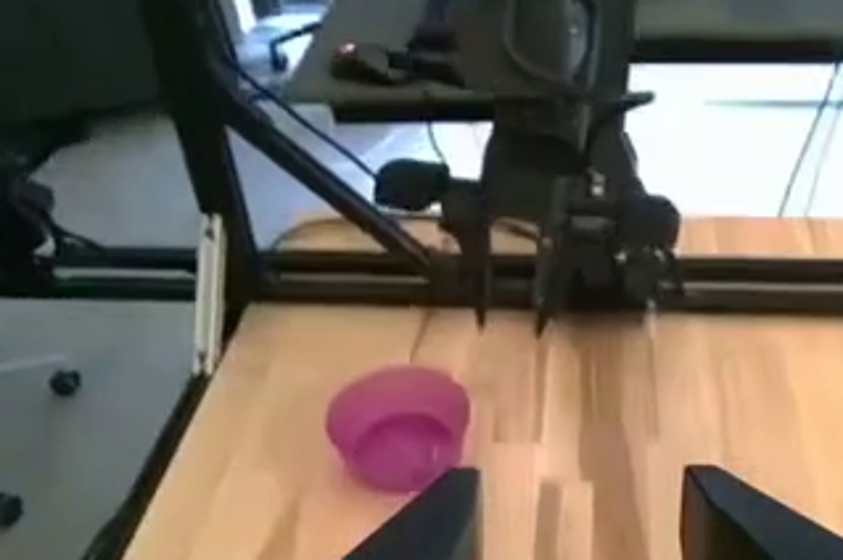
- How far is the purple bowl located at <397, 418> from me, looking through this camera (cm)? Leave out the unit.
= 76.2
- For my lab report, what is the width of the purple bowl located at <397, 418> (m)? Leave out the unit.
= 0.119
